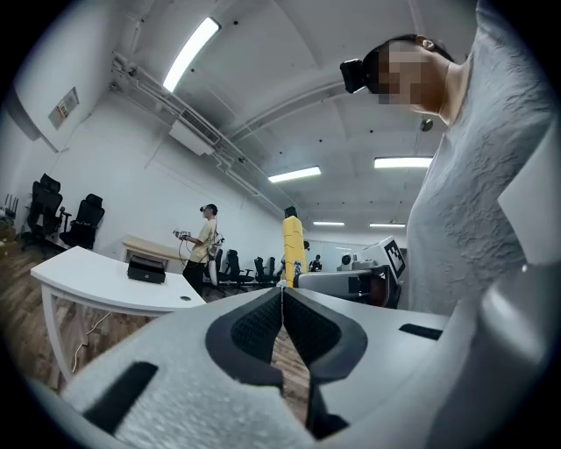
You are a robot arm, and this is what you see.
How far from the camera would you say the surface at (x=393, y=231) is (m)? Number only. 4.327
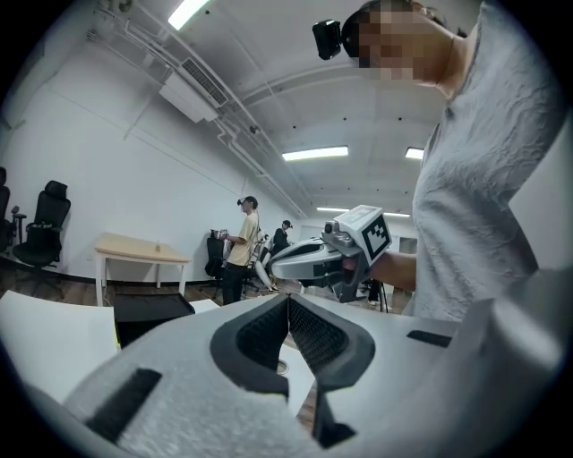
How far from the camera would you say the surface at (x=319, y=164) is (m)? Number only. 3.449
